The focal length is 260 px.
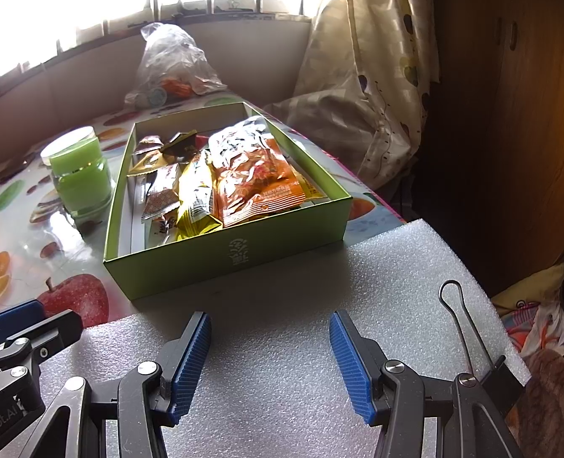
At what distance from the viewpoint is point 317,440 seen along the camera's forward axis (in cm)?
8.1

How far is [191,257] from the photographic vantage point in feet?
0.433

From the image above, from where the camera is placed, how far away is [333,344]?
0.355 feet

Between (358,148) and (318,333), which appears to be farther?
(358,148)

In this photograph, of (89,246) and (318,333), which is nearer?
(318,333)

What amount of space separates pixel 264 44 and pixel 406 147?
1.570 feet

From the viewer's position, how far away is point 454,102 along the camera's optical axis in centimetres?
54.8

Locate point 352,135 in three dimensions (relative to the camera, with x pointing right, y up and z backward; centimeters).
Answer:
(17.1, 22.8, -58.3)

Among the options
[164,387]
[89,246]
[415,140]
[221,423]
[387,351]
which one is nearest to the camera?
[164,387]

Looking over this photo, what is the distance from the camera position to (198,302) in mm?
135

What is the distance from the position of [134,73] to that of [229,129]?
535 millimetres

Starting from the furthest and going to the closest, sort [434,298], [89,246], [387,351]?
[89,246]
[434,298]
[387,351]

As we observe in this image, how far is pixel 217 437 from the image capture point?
0.263 ft

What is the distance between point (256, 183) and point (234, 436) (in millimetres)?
144

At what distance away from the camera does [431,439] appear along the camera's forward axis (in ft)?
0.251

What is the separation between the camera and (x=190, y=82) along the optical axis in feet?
1.482

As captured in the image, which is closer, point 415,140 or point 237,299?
point 237,299

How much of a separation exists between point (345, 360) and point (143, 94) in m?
0.615

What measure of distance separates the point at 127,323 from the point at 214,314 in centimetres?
5.1

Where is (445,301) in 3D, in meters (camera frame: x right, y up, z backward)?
(0.100, -0.041, -0.130)

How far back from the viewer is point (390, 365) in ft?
0.233

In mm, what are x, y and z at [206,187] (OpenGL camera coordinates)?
(-50, 28, -167)

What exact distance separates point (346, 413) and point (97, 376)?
124 millimetres
